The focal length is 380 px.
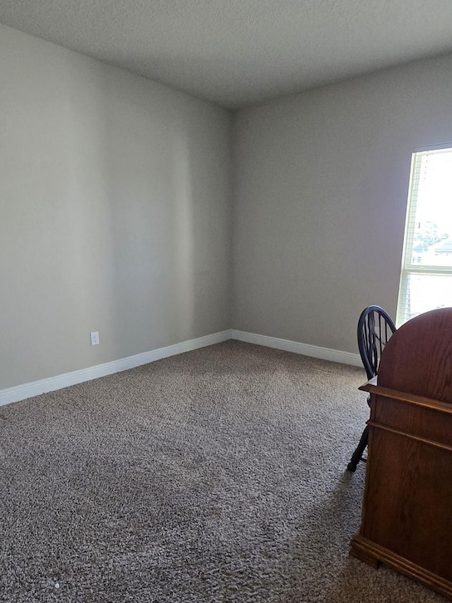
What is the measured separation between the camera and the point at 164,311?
12.8 feet

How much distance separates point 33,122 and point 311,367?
3038 mm

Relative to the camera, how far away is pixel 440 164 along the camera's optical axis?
3131mm

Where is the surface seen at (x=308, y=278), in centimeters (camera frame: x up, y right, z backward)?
(23, 85, -394)

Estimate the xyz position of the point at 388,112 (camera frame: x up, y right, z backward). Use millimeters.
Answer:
(1571, 1360, -3281)

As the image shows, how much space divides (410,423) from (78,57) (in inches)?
131

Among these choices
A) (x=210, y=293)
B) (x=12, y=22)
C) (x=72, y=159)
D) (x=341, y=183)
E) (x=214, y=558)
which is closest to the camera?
(x=214, y=558)

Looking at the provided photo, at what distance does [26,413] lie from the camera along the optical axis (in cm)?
267

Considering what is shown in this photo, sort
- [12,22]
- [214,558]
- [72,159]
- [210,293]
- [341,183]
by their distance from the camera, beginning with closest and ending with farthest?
[214,558] → [12,22] → [72,159] → [341,183] → [210,293]

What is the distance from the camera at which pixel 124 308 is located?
3.53m

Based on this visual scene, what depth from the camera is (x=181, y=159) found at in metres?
3.85

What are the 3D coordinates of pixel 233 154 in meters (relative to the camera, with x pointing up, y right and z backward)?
(1.64, 0.09, -4.37)

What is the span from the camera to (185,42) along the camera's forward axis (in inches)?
111

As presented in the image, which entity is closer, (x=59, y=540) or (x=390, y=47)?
(x=59, y=540)

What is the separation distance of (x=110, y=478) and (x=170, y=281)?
2.27m

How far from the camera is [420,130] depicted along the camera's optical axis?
3.14 metres

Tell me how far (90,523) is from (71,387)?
1.70m

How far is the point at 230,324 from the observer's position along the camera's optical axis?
15.4 ft

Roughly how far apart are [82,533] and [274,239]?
326 cm

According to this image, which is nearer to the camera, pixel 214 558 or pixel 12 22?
pixel 214 558

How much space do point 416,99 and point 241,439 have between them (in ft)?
9.71

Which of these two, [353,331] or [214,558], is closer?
[214,558]

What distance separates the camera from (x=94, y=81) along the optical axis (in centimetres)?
313
